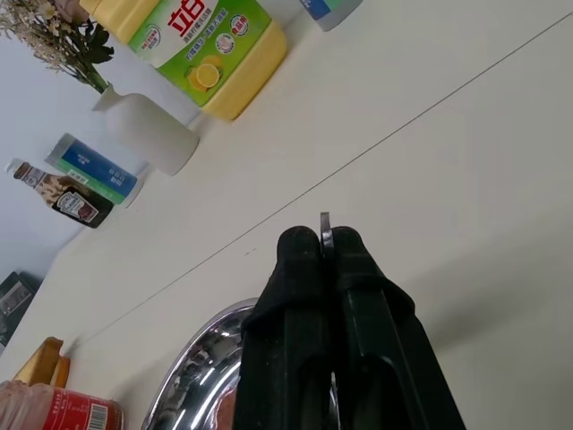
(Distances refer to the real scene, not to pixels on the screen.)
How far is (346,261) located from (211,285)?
8.80 inches

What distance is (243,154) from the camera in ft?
1.266

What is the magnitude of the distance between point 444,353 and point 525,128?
0.112 meters

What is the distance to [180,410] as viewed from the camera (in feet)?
0.676

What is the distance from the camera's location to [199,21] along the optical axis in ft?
1.275

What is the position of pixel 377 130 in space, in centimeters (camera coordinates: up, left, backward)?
(5.9, -6.6, -24.5)

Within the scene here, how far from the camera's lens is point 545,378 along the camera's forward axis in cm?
11.0

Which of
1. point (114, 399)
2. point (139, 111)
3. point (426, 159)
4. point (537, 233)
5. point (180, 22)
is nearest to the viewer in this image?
point (537, 233)

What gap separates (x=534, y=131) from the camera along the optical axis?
0.528 ft

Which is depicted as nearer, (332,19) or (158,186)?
(332,19)

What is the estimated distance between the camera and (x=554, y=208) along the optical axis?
0.445ft

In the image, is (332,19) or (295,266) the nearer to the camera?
(295,266)

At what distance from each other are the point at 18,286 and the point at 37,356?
2.312 feet

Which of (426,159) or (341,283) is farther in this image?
(426,159)

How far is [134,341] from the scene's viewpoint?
0.323 m

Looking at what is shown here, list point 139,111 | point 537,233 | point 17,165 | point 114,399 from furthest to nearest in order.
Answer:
point 17,165 → point 139,111 → point 114,399 → point 537,233

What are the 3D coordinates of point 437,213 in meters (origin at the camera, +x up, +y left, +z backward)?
(0.001, -0.076, -0.172)

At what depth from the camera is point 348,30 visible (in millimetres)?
372

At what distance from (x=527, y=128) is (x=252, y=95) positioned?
35.2cm

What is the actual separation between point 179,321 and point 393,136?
0.215m

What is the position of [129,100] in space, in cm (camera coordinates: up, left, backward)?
(15.3, 20.2, -46.6)

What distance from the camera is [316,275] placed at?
7.1cm

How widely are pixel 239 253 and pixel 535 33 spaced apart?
0.233m
